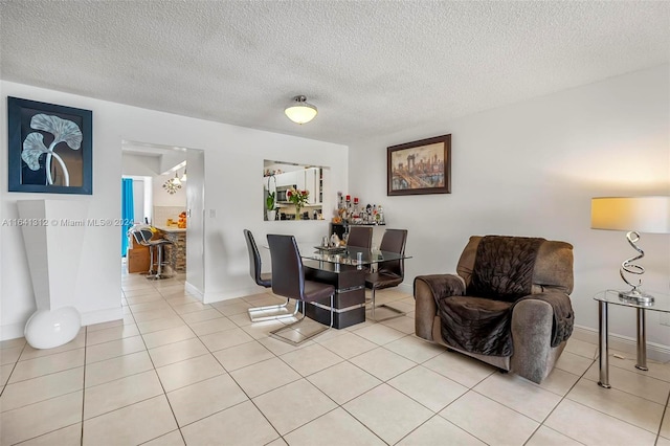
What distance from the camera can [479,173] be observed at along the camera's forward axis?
3713 mm

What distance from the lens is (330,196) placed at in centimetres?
540

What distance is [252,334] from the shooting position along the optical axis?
3.00 m

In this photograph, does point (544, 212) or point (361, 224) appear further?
point (361, 224)

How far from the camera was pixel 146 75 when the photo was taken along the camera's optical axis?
2707mm

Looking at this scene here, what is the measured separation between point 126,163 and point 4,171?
4.51 meters

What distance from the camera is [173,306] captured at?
391 cm

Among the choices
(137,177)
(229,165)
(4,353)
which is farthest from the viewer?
(137,177)

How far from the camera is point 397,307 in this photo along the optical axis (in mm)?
3902

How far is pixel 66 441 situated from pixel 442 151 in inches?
167

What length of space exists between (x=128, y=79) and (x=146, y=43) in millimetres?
754

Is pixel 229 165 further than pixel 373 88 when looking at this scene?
Yes

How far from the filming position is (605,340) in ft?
7.00

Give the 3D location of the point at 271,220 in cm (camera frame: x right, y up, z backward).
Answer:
(-97, 4, -477)

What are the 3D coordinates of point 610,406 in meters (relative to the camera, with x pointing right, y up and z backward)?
(1.68, -1.12, -1.90)

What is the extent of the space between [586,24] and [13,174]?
468 cm

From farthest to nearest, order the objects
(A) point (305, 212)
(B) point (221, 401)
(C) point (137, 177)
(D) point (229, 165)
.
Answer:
(C) point (137, 177)
(A) point (305, 212)
(D) point (229, 165)
(B) point (221, 401)

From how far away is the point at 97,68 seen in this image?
2.57m

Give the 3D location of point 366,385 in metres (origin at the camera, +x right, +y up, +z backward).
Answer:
(0.22, -1.11, -2.13)

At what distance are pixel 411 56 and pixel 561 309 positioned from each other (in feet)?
6.98

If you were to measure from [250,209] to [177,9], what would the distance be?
2792 millimetres

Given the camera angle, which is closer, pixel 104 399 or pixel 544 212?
pixel 104 399

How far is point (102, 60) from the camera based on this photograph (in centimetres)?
243
